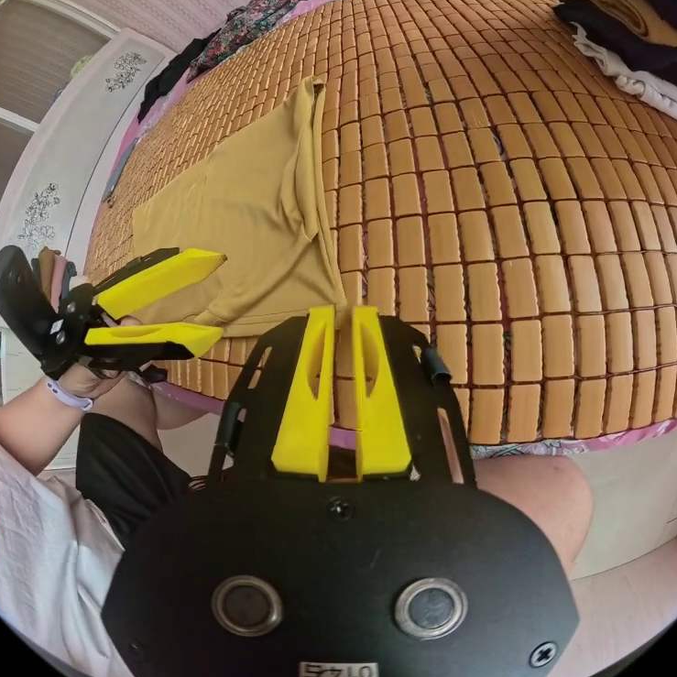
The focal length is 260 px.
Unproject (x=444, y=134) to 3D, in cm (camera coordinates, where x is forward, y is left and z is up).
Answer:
(14.2, -7.9, 14.9)

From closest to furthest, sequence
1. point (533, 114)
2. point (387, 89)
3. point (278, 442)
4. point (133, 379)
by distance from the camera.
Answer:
point (278, 442) → point (533, 114) → point (387, 89) → point (133, 379)

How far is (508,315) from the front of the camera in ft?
0.409

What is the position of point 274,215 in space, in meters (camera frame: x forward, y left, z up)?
(0.205, 0.057, 0.106)

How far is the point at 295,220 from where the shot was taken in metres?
0.191

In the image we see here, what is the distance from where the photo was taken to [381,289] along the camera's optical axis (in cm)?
15.9

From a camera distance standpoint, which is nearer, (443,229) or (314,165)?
(443,229)

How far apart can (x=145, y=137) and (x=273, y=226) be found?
90.4 cm

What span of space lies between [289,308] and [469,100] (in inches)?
8.75

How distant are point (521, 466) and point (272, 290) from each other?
22.2 cm

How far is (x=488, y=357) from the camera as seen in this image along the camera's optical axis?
12.9 cm

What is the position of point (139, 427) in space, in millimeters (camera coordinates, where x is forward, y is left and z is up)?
(364, 347, -166)

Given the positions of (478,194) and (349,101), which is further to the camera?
(349,101)

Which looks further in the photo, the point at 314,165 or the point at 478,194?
the point at 314,165

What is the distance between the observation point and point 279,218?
0.660ft

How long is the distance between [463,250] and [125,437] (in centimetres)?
51.2

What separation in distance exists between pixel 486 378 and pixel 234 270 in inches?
8.62

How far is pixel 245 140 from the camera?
0.797 ft

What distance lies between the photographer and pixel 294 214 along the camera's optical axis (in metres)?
0.193

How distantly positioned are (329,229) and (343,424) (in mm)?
136

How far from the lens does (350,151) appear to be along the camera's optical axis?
0.176m

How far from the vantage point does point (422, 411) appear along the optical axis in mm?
72

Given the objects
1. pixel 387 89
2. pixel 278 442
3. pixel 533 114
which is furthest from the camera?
pixel 387 89
